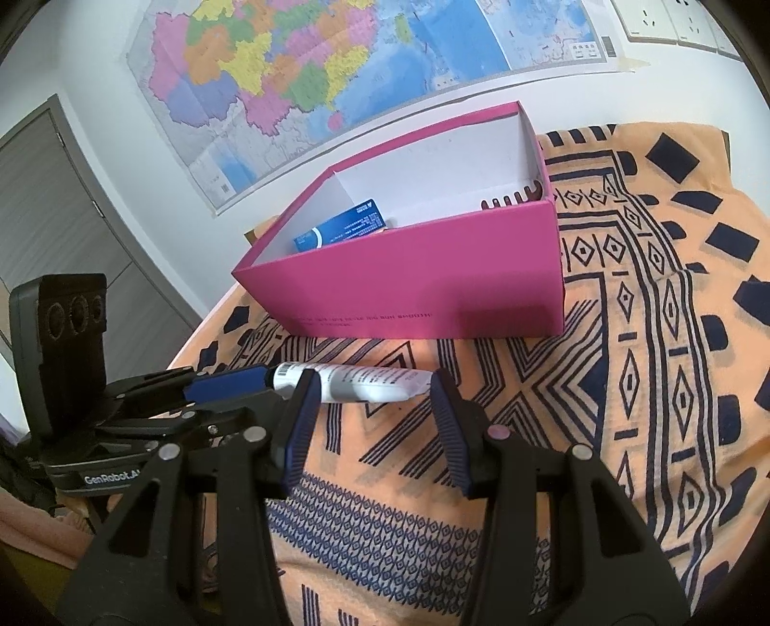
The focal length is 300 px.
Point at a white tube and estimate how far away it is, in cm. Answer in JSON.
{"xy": [343, 383], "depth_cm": 13.8}
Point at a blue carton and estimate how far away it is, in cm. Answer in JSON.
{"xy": [362, 220], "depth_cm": 33.8}
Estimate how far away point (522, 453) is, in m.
0.065
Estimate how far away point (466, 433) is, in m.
0.077
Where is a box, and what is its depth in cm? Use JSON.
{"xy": [450, 270], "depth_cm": 17.0}
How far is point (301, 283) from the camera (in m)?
0.240
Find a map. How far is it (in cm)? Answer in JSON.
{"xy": [244, 85], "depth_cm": 39.8}
